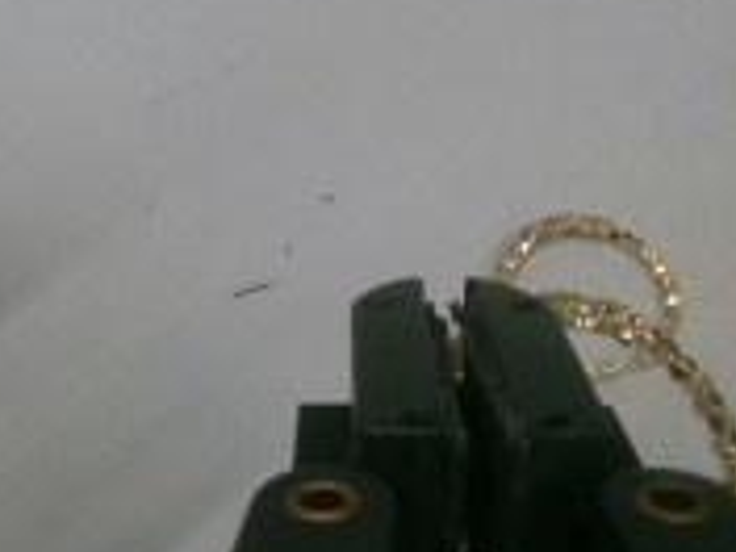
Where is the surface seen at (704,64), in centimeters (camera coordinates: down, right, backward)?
(-6.0, 9.5, -25.9)

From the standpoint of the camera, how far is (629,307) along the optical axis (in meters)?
0.21

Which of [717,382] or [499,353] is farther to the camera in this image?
[717,382]

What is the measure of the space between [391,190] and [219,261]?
0.155 feet

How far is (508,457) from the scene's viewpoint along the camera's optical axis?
0.264ft

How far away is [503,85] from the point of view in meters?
0.25

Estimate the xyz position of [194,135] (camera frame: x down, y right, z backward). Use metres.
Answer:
(-0.037, -0.046, -0.238)

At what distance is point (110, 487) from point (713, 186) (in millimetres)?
164

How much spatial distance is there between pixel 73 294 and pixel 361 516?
15.5 centimetres

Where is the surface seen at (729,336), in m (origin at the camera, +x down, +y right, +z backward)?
(0.014, 0.083, -0.209)

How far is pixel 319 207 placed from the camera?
0.23 m

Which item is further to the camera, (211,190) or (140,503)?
(211,190)

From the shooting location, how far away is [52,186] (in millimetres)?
226

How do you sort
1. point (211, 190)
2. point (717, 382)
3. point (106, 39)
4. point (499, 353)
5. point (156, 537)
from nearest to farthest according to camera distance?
point (499, 353)
point (156, 537)
point (717, 382)
point (211, 190)
point (106, 39)

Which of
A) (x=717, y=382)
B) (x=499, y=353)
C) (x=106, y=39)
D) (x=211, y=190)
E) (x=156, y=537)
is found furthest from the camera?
(x=106, y=39)

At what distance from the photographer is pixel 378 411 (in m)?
0.08

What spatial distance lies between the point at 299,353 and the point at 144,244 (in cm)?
4.8

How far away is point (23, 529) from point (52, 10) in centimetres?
15.6

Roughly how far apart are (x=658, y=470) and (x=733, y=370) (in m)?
0.14

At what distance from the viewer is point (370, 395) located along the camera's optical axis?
86 mm

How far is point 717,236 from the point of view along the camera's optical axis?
226 millimetres

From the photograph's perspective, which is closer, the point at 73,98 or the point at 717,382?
the point at 717,382

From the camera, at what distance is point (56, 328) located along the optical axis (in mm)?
204
